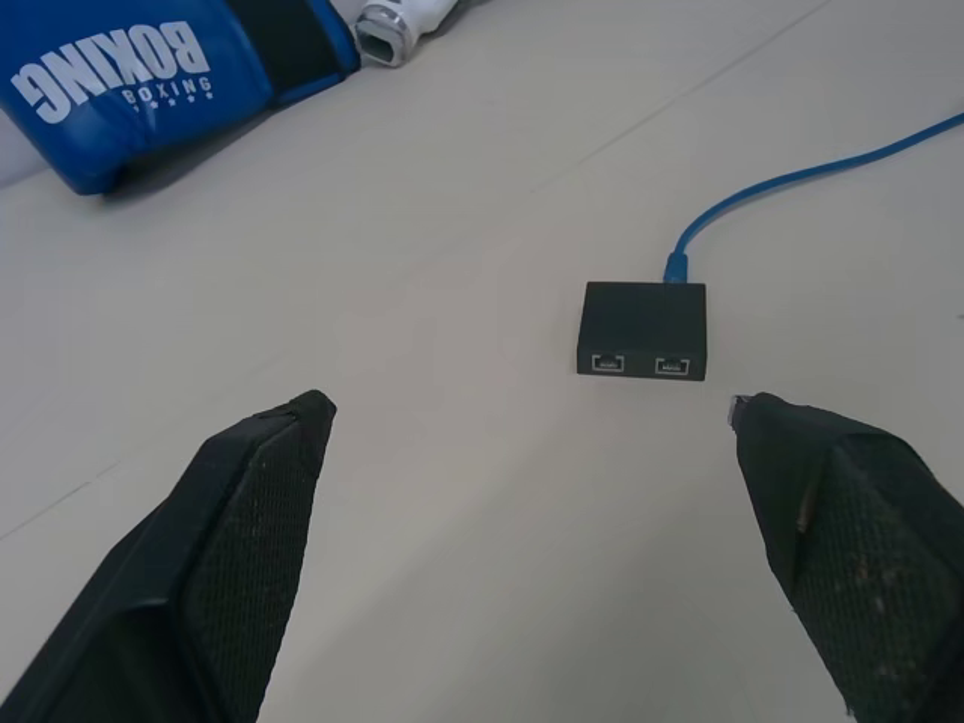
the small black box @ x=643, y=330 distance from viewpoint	24.8 cm.
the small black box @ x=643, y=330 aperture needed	5.1 cm.
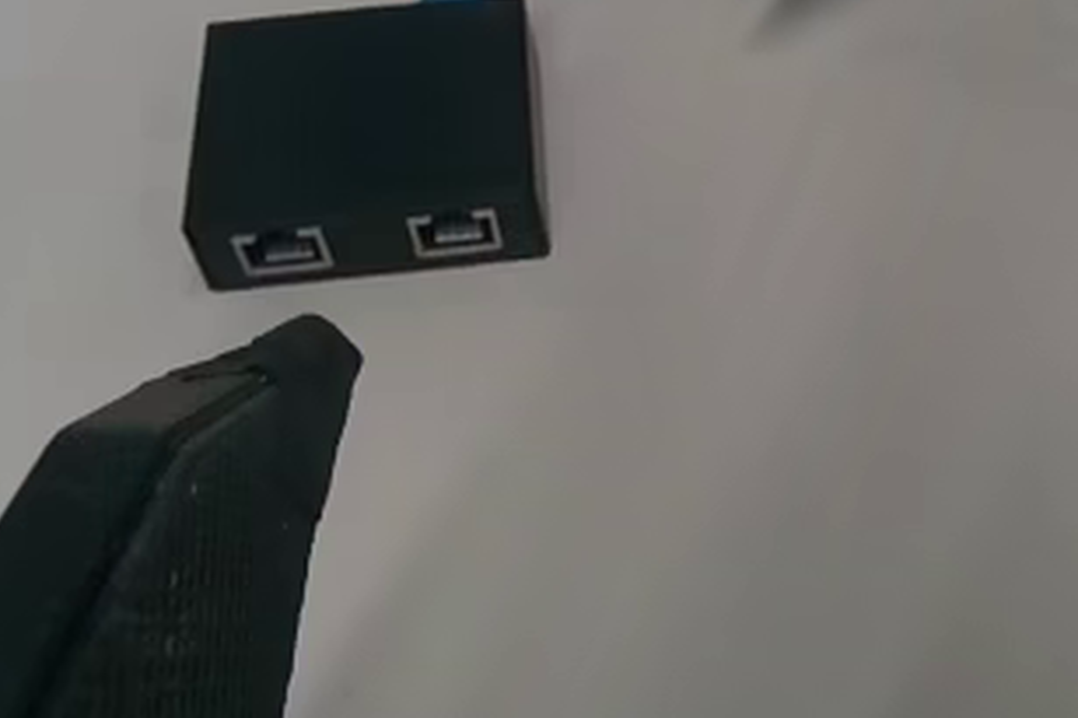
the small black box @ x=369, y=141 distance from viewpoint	21.1 cm.
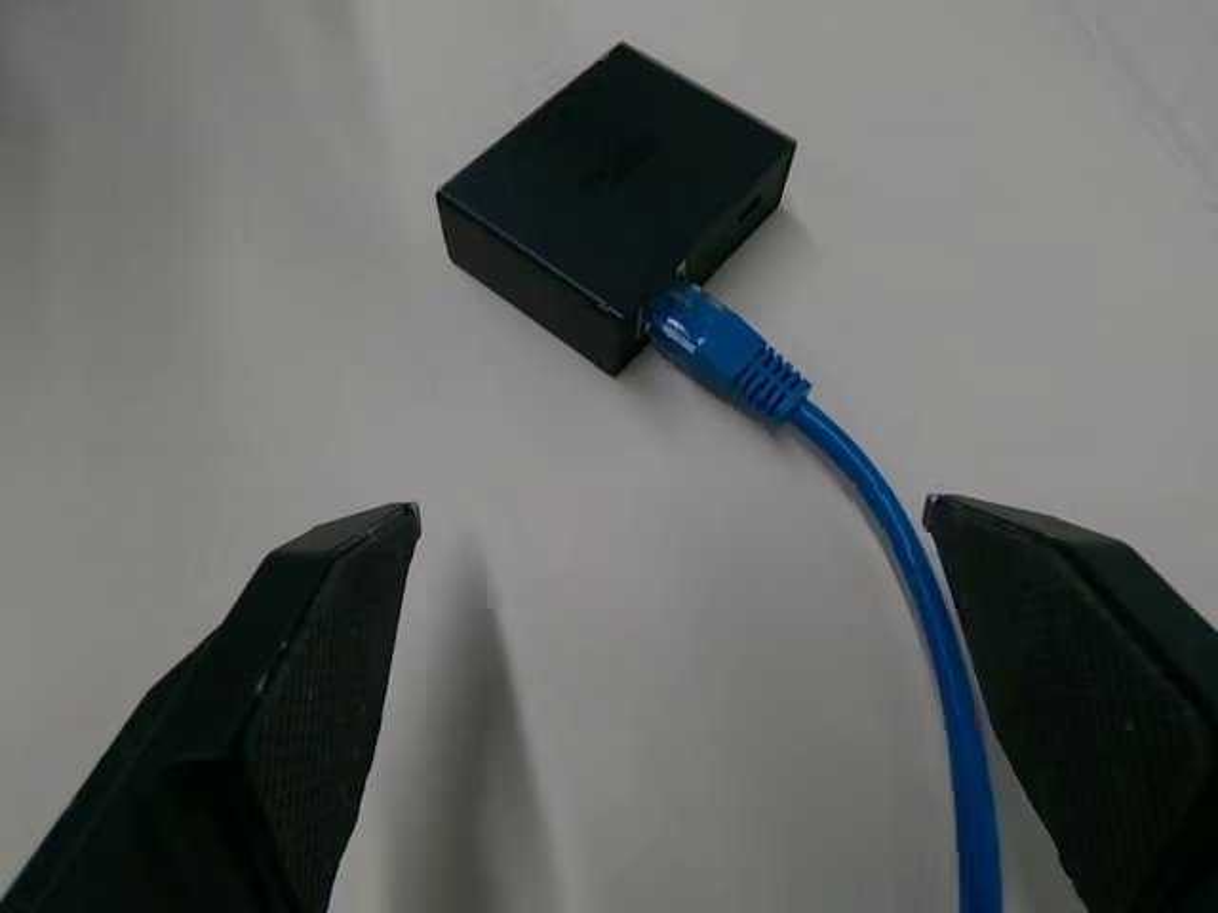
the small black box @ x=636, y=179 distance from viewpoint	13.5 cm.
